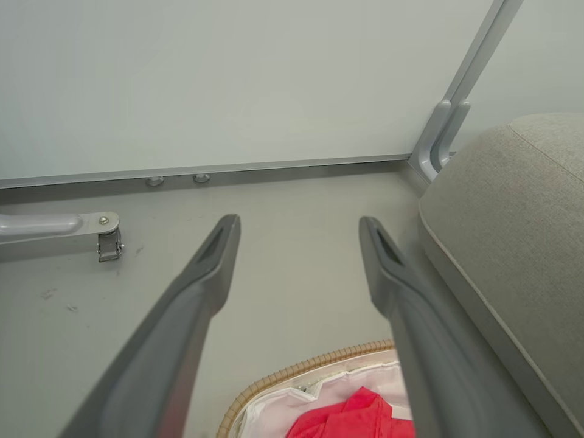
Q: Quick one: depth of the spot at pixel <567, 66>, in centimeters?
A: 72.7 cm.
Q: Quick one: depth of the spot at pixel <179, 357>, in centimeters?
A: 6.3 cm.
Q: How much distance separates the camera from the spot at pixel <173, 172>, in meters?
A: 0.604 m.
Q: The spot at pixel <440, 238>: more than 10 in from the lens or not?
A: Yes.
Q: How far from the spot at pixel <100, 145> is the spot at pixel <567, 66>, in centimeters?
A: 110.9 cm.
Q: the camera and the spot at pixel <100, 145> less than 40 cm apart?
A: No.
